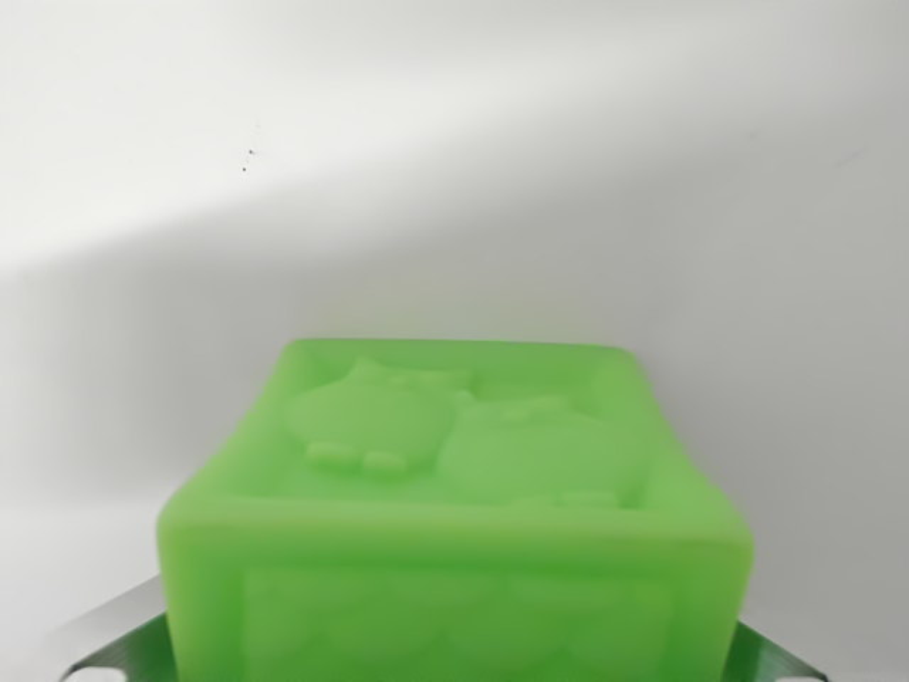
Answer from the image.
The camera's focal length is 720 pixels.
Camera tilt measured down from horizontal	73°
